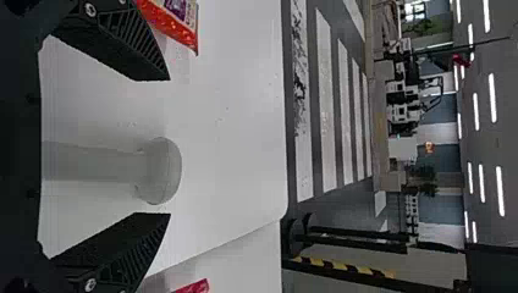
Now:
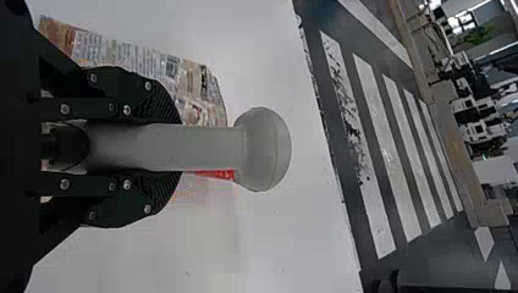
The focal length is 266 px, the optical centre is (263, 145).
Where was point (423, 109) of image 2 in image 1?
[363, 82]
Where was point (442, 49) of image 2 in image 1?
[393, 31]
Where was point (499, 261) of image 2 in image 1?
[384, 219]
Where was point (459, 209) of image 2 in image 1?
[369, 174]
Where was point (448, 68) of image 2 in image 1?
[393, 50]
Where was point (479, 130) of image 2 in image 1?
[401, 112]
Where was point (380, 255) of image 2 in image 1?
[299, 199]
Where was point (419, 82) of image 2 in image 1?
[367, 56]
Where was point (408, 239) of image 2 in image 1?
[325, 190]
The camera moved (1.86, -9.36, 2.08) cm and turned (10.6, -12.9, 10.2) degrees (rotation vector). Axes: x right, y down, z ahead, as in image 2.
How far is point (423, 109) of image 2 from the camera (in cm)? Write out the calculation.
Same point in image 1: (363, 82)
Lens distortion: small
Corrected for the turn = (363, 82) rotated by (-10.6, 12.9, -10.2) degrees = (424, 105)
Shift in y = 105 - 109 = -4 px, too small to triangulate
Estimated depth: about 523.9 cm
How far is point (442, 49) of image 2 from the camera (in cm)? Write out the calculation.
Same point in image 1: (393, 31)
Lens distortion: small
Corrected for the turn = (393, 31) rotated by (-10.6, 12.9, -10.2) degrees = (443, 47)
Shift in y = 47 - 49 = -2 px, too small to triangulate
Estimated depth: about 913.0 cm
